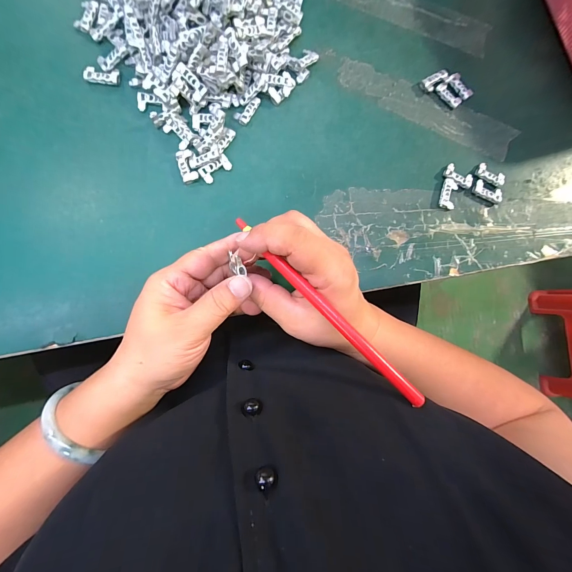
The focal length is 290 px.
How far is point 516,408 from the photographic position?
0.813 ft

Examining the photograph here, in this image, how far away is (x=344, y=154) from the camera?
29.6 centimetres

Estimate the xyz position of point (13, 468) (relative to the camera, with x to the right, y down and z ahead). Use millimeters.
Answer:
(-176, 118, 187)

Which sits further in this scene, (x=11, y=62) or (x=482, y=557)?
(x=11, y=62)

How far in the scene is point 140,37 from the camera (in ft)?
0.891

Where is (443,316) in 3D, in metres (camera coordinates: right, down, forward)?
(0.573, 0.110, 1.049)

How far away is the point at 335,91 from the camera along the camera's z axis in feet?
0.986

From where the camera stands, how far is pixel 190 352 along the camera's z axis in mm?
190

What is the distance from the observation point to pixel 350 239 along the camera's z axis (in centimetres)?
28.6

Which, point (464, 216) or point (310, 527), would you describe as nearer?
point (310, 527)

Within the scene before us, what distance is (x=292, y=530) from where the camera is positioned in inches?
5.01

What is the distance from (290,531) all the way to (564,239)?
38.9 cm

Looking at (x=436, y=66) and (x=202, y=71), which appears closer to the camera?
(x=202, y=71)

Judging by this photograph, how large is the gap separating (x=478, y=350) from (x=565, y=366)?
0.287 metres

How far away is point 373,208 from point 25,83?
1.154 feet

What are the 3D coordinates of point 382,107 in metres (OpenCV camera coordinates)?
(0.103, -0.189, 0.306)

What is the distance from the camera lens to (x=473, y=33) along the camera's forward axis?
32.3 centimetres

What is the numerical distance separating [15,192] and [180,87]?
174 millimetres

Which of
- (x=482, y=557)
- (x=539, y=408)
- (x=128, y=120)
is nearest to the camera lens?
(x=482, y=557)

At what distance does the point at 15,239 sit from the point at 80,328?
0.099 metres

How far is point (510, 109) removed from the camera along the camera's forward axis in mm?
321

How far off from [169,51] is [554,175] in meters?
0.412

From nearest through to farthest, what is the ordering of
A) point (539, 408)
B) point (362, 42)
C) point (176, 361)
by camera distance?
point (176, 361)
point (539, 408)
point (362, 42)
